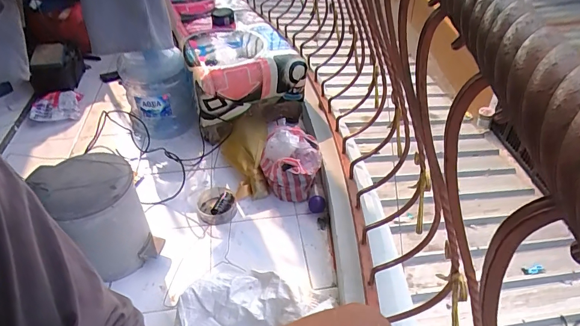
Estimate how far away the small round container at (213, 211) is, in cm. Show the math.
Opposite edges: (196, 206), (236, 206)
True span ≈ 14.4 cm
Apparent span = 236 - 196 = 40 px
Focal length ≈ 380 px
Distance from the camera = focal length × true span / apparent span = 380 × 14.4 / 40 = 136.8 cm
